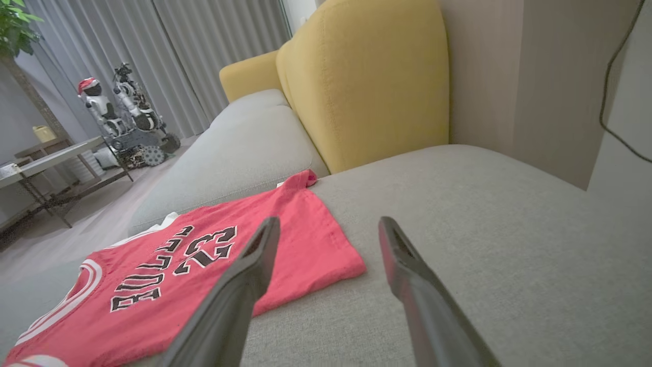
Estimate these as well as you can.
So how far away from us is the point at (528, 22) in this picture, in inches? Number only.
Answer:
14.9
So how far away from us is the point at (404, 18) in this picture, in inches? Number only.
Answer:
19.0
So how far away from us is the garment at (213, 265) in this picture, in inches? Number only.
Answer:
12.5
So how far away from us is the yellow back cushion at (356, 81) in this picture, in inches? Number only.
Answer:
20.4
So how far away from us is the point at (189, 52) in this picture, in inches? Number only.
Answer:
119.6
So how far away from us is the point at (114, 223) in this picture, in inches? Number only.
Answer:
61.4
